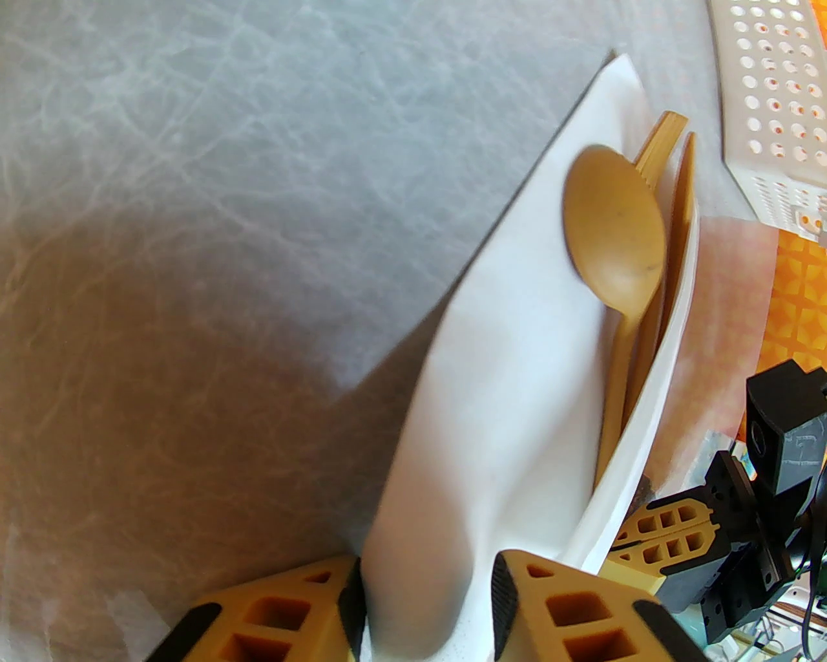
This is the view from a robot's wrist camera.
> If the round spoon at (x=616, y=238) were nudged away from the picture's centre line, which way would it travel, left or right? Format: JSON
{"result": "right"}
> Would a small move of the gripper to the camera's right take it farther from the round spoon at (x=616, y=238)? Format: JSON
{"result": "no"}
